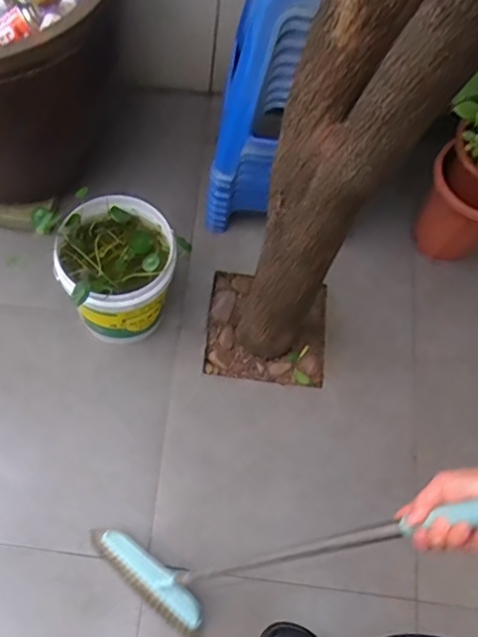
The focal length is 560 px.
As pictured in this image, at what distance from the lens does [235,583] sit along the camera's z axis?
1.124 m

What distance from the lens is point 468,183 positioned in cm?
136.7

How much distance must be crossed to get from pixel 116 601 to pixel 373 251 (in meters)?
1.052

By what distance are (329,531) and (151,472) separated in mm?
412

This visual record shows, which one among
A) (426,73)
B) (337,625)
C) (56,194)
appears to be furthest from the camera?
(56,194)

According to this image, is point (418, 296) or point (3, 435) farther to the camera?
point (418, 296)

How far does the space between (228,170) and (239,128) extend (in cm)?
10.4

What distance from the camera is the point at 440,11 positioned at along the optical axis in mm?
577

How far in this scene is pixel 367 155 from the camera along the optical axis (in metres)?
0.733

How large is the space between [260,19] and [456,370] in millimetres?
900

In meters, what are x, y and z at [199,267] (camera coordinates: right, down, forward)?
(-0.107, -0.117, 1.477)

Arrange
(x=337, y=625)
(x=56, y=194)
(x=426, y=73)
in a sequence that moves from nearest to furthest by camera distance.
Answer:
(x=426, y=73), (x=337, y=625), (x=56, y=194)

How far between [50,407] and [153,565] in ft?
1.466

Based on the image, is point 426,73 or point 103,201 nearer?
point 426,73

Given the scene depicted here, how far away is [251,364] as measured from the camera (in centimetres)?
139.9

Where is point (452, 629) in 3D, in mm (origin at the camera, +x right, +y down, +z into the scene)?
(454, 667, 1171)

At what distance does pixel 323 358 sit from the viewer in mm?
1438

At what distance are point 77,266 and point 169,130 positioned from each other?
55.1 centimetres

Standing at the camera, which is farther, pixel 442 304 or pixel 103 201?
pixel 442 304

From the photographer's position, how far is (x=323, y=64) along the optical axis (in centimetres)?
75.6

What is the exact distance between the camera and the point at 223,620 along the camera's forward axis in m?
1.092

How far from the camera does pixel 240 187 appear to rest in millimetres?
1439

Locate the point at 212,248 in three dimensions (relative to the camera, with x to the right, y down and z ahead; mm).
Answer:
(-75, -166, 1491)
